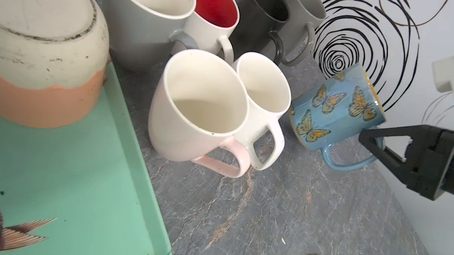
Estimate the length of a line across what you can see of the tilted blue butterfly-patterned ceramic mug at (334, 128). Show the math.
Physical size: about 11.4 cm
Edges: (303, 145), (380, 103)
Size in pixels = sqrt((380 - 303)^2 + (145 - 103)^2) = 88 px
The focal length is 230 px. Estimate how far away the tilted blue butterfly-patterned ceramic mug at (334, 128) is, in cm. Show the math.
Distance = focal length * physical size / size in pixels = 230 * 11.4 / 88 = 29.8 cm
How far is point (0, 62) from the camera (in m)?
0.141
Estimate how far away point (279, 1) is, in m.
0.368
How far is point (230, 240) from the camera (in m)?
0.269
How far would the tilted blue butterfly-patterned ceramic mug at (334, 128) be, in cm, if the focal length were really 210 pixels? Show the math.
Distance = focal length * physical size / size in pixels = 210 * 11.4 / 88 = 27.2 cm
